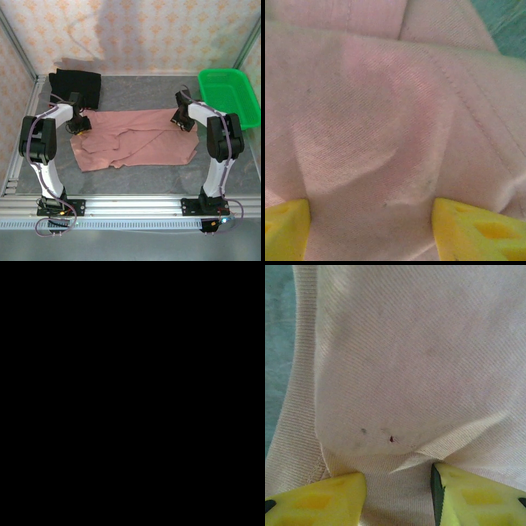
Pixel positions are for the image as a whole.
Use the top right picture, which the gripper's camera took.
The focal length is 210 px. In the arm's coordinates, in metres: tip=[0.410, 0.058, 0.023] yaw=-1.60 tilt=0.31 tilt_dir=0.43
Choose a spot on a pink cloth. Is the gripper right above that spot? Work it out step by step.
Pink cloth: pixel (357, 98)
Spot straight below the gripper: (370, 208)
Gap right in the image ≈ -0.005 m
Gap up in the image ≈ 0.049 m
Image right, in the arm's axes = (cos(yaw), sin(yaw)) = (cos(-1.60), sin(-1.60)) = (-0.029, -1.000)
Image up, in the arm's axes = (-sin(yaw), cos(yaw)) = (1.000, -0.029)
Move = gap right × image right + gap up × image up = -0.005 × (-0.029, -1.000) + 0.049 × (1.000, -0.029) = (0.049, 0.004) m
New position = tip + move = (0.410, 0.058) + (0.049, 0.004) = (0.459, 0.062) m
Distance to move = √(0.049² + 0.004²) = 0.049 m
Lined up (within 0.02 m)? 0.049 ≥ 0.02, so no
